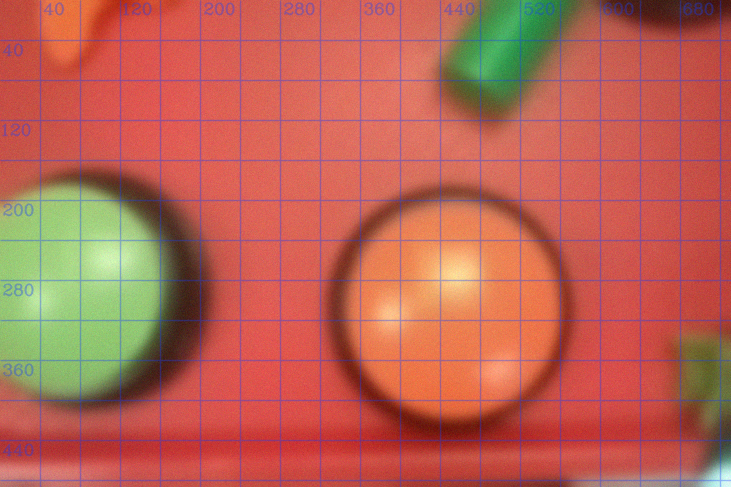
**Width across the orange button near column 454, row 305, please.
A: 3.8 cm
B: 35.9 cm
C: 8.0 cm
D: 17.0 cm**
C

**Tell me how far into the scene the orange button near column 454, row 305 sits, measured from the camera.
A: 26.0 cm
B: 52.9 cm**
A

